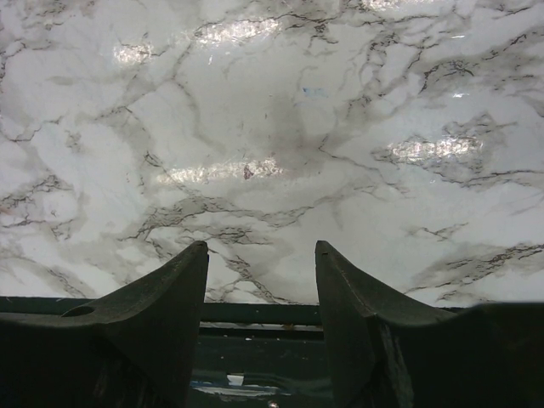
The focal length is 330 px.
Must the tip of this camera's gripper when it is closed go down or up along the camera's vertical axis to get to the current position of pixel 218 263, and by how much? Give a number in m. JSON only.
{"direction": "down", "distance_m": 0.025}

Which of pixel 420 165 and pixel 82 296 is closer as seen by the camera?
pixel 420 165

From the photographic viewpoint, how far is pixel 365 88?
0.188m

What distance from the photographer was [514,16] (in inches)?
6.37

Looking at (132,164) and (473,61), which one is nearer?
(473,61)

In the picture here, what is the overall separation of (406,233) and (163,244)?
0.588ft

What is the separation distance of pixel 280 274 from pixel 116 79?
0.175m

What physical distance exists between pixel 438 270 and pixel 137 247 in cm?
22.6

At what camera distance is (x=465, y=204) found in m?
0.203

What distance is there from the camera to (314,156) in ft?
0.687

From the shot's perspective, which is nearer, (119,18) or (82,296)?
(119,18)

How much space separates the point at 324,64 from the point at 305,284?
152 millimetres

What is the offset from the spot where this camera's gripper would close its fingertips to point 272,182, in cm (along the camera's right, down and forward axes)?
(0.5, -3.5, 7.3)

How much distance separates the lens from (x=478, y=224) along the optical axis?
20.6 cm

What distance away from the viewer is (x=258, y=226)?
0.238m

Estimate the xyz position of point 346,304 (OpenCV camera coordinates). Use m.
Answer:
(0.019, 0.026, 0.087)

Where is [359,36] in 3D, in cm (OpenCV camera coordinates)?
(4.6, -9.1, 17.8)

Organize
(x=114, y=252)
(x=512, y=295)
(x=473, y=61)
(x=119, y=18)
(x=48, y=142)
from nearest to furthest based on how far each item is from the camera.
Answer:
(x=473, y=61), (x=119, y=18), (x=512, y=295), (x=48, y=142), (x=114, y=252)

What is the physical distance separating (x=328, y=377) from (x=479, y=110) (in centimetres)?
23.4

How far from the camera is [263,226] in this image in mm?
237

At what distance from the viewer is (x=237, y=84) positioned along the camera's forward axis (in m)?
0.201

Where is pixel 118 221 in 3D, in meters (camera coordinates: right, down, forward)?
(-0.122, 0.012, 0.261)

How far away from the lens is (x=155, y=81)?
0.688ft

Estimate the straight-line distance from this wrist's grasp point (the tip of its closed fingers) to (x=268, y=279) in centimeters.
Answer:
11.2

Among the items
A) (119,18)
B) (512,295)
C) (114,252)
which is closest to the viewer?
(119,18)

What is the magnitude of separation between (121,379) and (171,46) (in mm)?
190

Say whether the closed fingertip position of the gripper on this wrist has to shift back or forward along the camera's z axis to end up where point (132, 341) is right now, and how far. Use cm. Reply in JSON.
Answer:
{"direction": "back", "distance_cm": 8.0}
